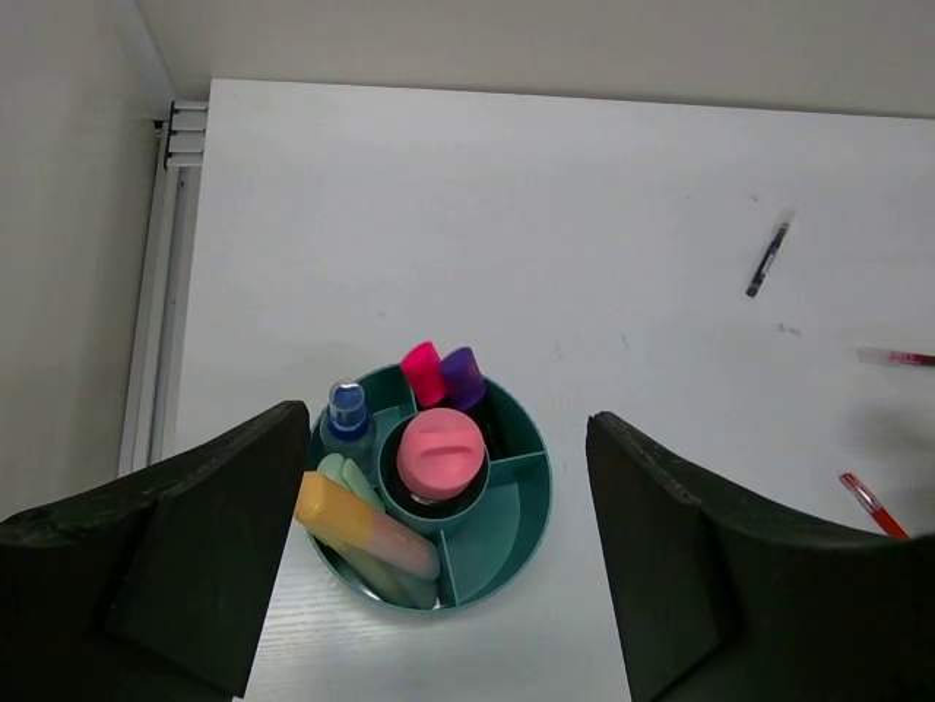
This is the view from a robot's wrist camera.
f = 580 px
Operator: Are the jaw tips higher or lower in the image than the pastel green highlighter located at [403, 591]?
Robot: The jaw tips are higher in the image.
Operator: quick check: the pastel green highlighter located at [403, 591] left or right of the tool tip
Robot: Left.
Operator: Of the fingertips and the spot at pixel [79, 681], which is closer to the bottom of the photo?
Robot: The spot at pixel [79, 681] is closer to the bottom edge than the fingertips.
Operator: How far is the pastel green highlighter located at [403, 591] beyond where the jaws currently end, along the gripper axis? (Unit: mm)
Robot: 19 mm more.
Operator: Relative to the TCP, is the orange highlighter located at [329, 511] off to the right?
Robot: nope
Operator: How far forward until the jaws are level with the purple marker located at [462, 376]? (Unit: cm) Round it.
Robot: 13 cm.
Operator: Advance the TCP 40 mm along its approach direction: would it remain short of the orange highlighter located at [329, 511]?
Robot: nope
